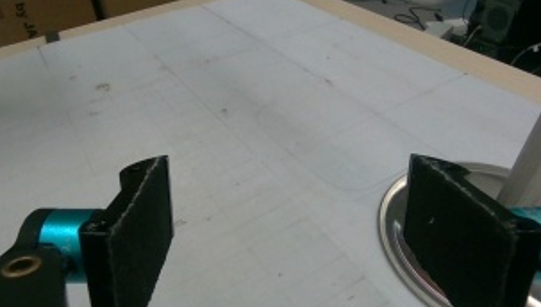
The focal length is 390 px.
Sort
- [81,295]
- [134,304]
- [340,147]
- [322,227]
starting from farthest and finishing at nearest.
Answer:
[340,147] → [322,227] → [81,295] → [134,304]

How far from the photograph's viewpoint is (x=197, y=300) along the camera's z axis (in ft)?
0.75

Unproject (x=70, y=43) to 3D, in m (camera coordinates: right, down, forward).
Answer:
(-0.284, -0.156, 0.539)

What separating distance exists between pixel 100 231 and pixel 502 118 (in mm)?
382

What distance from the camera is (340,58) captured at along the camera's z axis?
46.7 cm

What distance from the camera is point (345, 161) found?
1.059 feet

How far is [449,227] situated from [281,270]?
0.17m

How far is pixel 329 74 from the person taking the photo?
0.44m

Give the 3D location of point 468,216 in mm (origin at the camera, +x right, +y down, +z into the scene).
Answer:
(40, 13, 80)

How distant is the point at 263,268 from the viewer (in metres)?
0.24

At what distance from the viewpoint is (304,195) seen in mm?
294

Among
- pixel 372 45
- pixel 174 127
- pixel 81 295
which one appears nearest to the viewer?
pixel 81 295

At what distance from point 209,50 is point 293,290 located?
0.35 m

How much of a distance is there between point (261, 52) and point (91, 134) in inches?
9.01

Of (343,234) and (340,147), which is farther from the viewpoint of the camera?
(340,147)

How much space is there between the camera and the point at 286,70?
44.9 centimetres

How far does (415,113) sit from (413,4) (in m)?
2.60

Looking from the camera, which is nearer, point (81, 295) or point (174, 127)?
point (81, 295)

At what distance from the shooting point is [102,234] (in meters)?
0.07

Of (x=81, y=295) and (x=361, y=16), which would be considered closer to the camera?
(x=81, y=295)

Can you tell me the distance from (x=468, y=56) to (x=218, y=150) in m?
0.34

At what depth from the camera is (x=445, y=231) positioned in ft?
0.29

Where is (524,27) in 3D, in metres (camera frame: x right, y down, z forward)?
(0.992, -0.493, 1.591)
